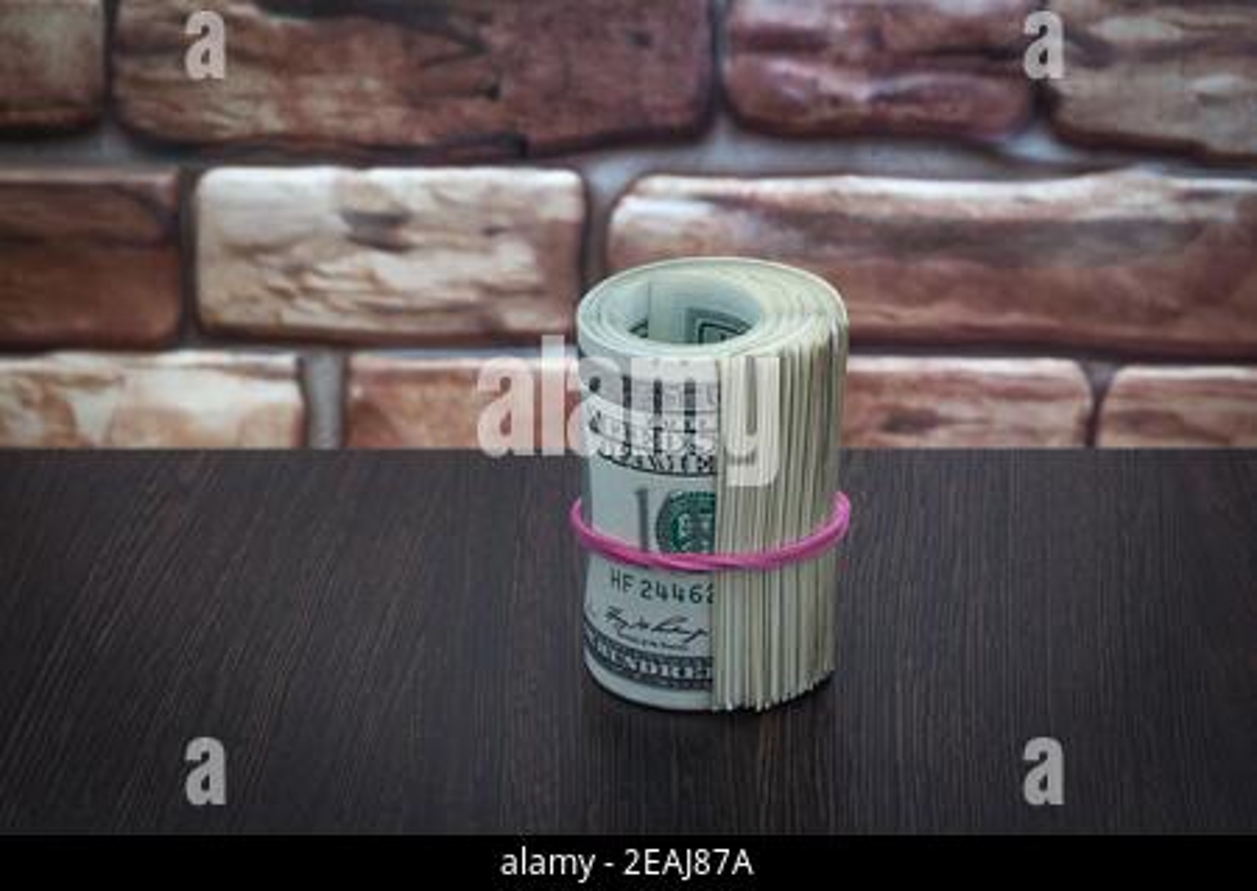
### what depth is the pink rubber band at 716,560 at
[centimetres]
56.7

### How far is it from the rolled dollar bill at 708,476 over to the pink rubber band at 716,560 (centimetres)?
1.5

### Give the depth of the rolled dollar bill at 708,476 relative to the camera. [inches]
22.1

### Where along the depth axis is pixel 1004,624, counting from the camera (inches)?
24.3

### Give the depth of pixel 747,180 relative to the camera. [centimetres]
82.6

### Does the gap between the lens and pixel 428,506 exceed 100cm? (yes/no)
no

